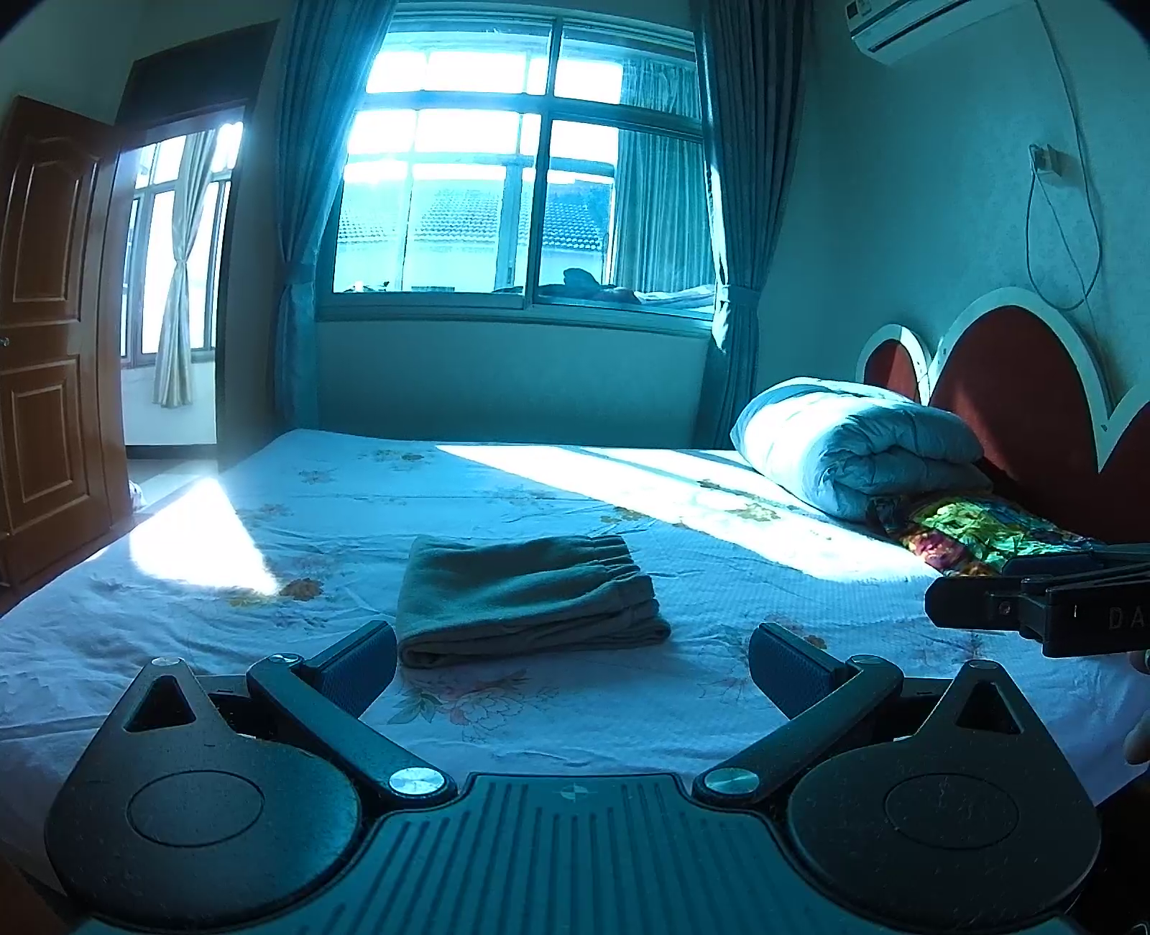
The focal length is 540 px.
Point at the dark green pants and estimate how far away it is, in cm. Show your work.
Location: (528, 600)
Edge pixels: (396, 606), (651, 578)
Size in pixels = √((651 − 396)² + (606 − 578)²) = 257 px
Real size ≈ 28.6 cm
Depth = focal length × real size / size in pixels = 540 × 28.6 / 257 = 60.1 cm
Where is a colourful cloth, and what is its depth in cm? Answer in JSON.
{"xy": [985, 528], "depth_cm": 82.2}
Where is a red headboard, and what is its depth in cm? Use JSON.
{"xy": [1020, 388], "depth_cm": 99.7}
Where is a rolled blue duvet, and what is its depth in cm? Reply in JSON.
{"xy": [854, 447], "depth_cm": 104.4}
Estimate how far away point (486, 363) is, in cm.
194.2
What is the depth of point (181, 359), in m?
2.878
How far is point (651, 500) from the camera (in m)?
1.099
